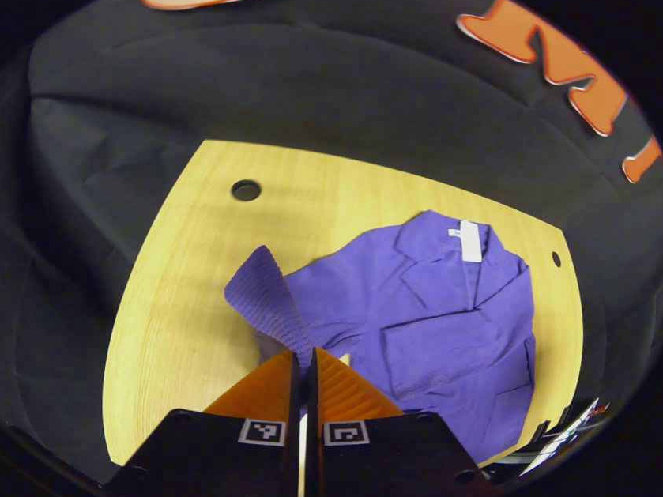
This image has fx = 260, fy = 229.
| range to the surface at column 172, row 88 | 0.31 m. |
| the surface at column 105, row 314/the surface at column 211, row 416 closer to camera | The surface at column 211, row 416. |
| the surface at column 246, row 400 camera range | 0.08 m. |
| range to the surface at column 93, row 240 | 0.52 m. |
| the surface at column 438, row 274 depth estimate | 0.41 m. |
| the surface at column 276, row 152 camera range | 0.51 m. |
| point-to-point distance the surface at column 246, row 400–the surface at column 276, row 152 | 0.54 m. |
